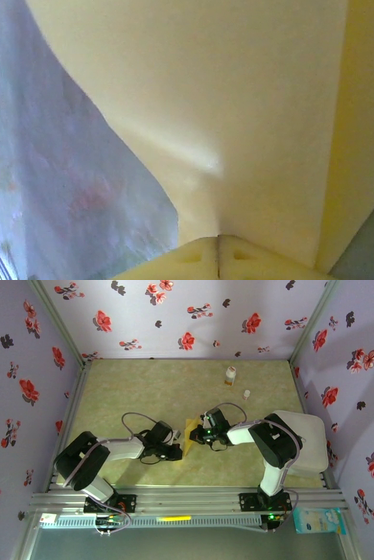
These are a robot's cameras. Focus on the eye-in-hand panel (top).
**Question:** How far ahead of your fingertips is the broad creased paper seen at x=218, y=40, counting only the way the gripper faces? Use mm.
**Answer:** 10

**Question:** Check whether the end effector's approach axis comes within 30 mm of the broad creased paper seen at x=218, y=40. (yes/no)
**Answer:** No.

